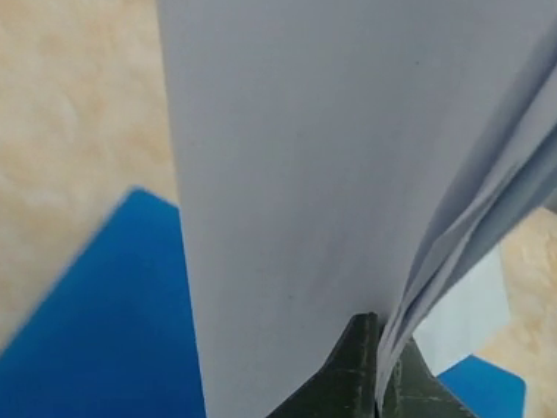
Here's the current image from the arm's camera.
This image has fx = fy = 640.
camera range to the point at [80, 359] (inches): 15.0
the folder at [81, 342] depth value (inches): 15.3
depth at the point at [122, 399] (inches): 14.7
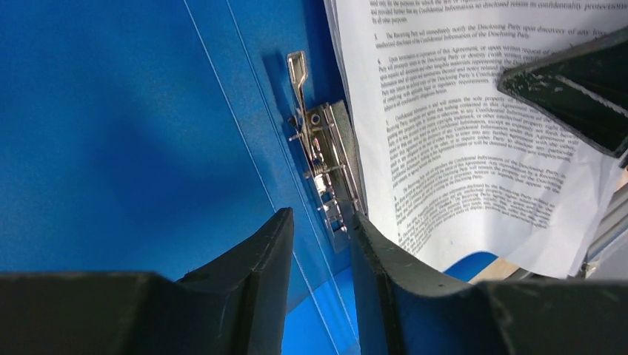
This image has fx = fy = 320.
camera range to the files at [459, 133] (inches): 9.5
the point at [603, 58] depth value (inches): 6.4
depth at the point at [274, 116] (inches): 7.0
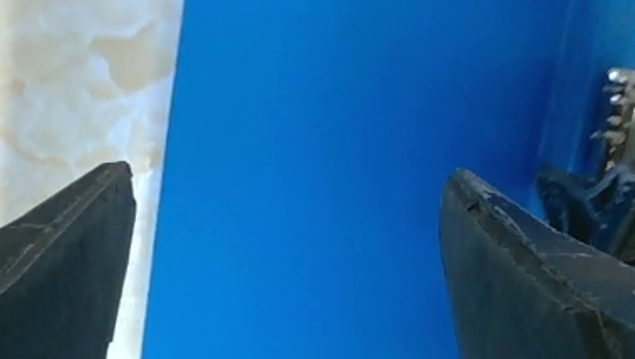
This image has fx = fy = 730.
camera range to the point at [550, 66] (inches): 14.2
the point at [483, 272] depth value (inches): 4.7
depth at the point at [67, 15] (inches): 12.2
